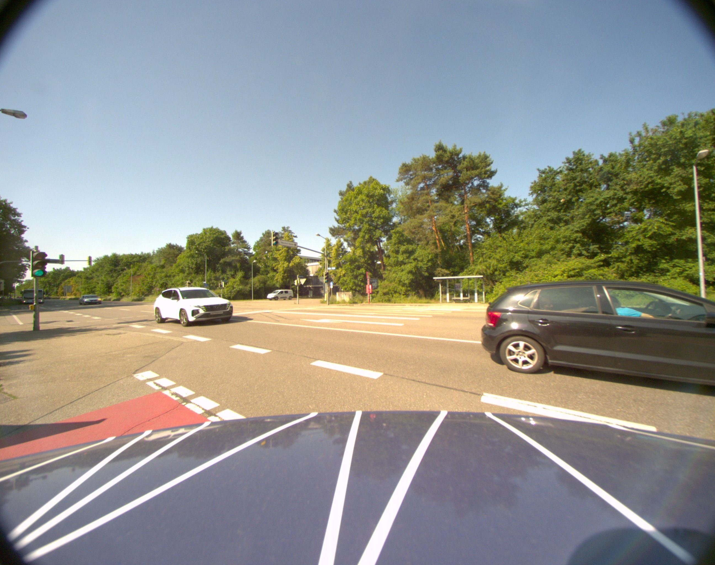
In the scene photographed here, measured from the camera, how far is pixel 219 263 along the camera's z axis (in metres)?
54.1

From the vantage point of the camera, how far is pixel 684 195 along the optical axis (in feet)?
63.6

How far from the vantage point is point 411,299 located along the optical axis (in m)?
25.2

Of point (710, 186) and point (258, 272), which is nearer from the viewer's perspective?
point (710, 186)

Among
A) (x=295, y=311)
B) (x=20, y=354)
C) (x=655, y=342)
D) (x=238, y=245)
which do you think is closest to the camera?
(x=655, y=342)

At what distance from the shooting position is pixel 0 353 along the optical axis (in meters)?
7.19

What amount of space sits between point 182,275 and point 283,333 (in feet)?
182

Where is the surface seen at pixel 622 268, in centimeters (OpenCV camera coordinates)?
(2185, -113, 2064)

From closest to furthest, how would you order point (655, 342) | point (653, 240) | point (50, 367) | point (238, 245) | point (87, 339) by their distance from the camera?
point (655, 342)
point (50, 367)
point (87, 339)
point (653, 240)
point (238, 245)

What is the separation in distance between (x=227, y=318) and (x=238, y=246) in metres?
49.5

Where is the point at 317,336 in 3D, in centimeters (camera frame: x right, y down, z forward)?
(-130, 172, 809)

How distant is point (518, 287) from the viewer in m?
20.6

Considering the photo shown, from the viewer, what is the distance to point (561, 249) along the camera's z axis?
2268cm

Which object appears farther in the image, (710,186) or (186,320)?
(710,186)

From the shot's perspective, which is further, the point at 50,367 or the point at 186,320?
the point at 186,320

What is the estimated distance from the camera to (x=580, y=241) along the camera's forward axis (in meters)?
22.9

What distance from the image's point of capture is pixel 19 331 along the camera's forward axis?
11.7 m

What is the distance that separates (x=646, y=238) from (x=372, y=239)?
77.3 ft

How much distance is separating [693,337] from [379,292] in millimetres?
25664

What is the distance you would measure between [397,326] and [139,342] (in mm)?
8544

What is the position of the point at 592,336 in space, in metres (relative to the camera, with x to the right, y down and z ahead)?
(3.12, 0.71, 3.31)

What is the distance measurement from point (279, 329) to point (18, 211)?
6536 cm

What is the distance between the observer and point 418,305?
2069 cm
